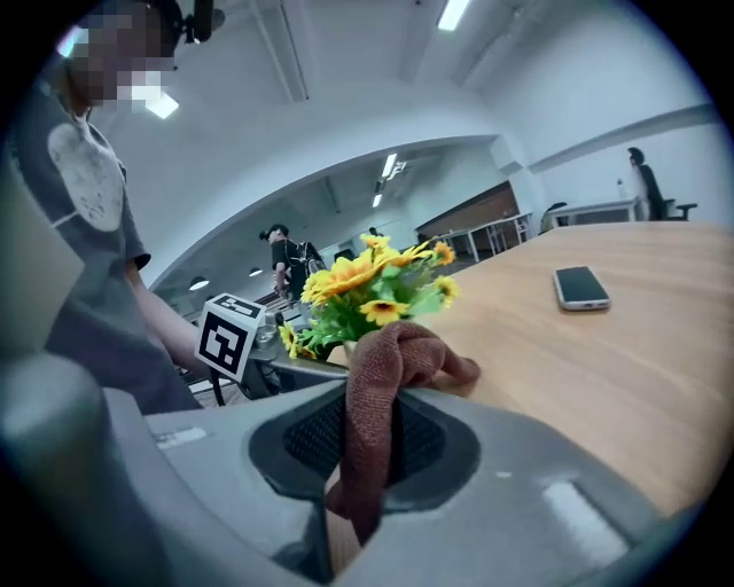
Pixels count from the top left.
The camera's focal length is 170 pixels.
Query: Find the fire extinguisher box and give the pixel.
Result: not in view
